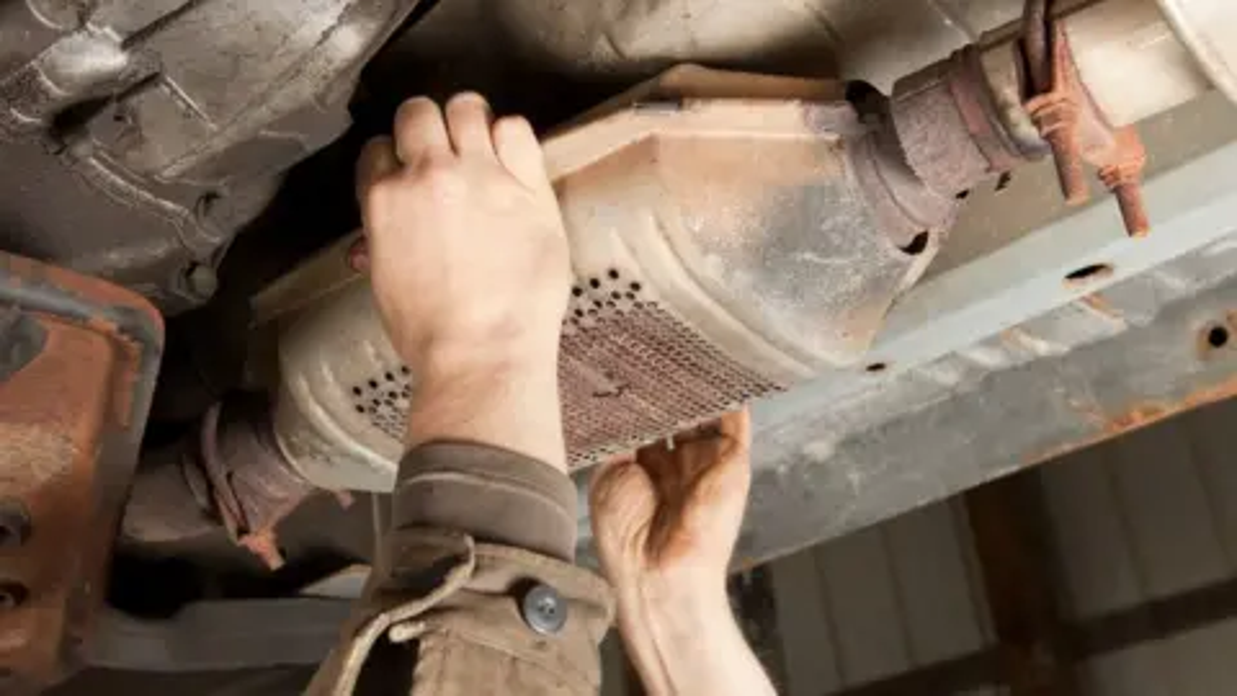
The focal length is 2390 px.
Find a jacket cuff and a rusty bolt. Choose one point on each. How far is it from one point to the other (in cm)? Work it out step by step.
Jacket cuff: pixel (488, 496), depth ≈ 106.9 cm
Rusty bolt: pixel (1127, 181), depth ≈ 113.1 cm
Difference across the image ≈ 33.2 cm
Depth difference = 113.1 - 106.9 = 6.2 cm
Total distance = √(difference across the image² + depth difference²) = √(33.2² + 6.2²) = 33.8 cm
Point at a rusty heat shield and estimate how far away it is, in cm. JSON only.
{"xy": [658, 269], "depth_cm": 118.1}
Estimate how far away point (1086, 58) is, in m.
1.099
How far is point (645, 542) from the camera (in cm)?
151.0
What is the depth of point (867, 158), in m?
1.181
